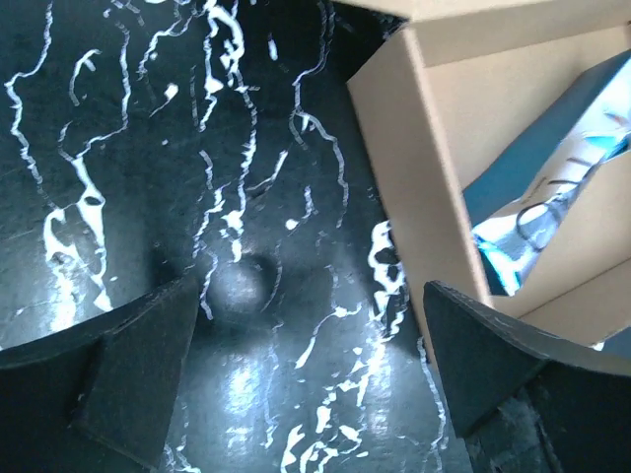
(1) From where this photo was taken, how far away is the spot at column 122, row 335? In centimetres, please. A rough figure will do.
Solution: 9 cm.
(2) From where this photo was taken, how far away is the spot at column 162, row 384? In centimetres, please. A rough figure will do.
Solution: 11 cm.
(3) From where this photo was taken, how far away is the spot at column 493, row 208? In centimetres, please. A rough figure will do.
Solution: 21 cm.
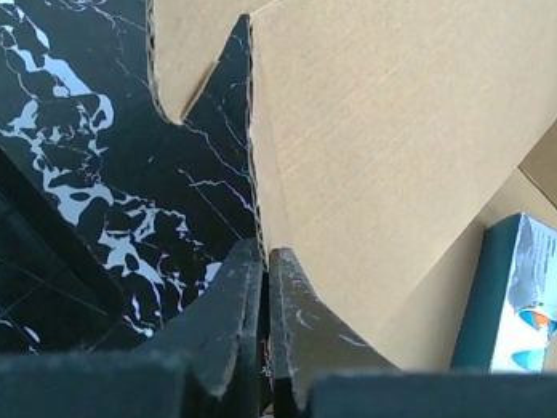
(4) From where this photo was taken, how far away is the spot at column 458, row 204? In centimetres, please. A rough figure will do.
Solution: 28 cm.
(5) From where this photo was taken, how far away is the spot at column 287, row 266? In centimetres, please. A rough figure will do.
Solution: 12 cm.
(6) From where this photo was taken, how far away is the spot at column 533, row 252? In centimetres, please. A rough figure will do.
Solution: 37 cm.
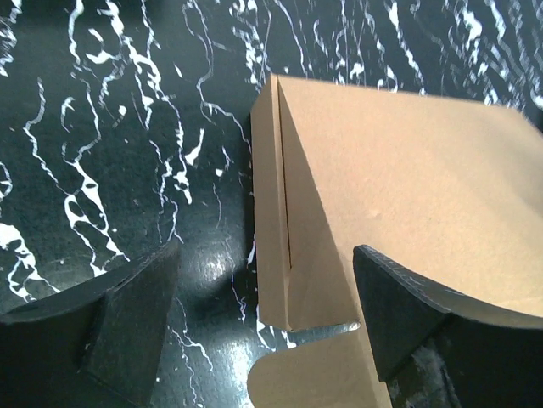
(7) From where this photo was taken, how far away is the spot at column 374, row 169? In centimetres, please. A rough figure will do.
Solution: 21 cm.
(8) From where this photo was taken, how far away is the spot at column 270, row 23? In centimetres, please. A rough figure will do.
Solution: 32 cm.
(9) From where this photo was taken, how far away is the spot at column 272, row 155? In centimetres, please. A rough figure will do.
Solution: 23 cm.
